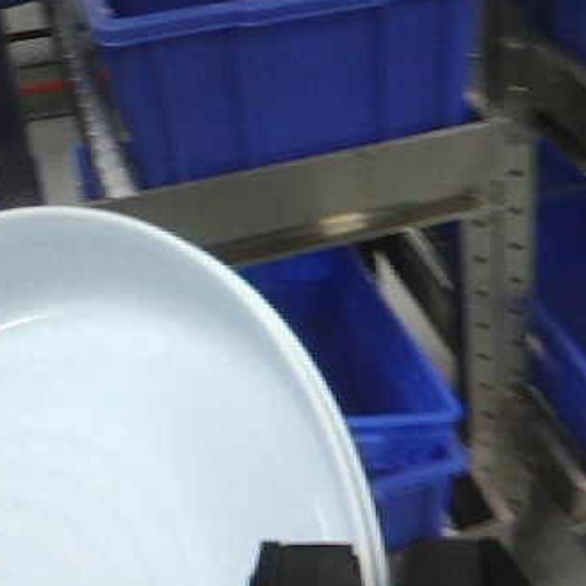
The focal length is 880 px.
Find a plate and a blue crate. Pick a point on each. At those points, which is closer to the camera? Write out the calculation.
Plate: at (65, 430), depth ≈ 19.2 cm
Blue crate: at (239, 68), depth ≈ 76.1 cm
Compare the depths: 19.2 < 76.1
Answer: plate
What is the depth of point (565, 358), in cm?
124.7
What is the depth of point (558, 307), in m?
1.599
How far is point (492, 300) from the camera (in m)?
1.071
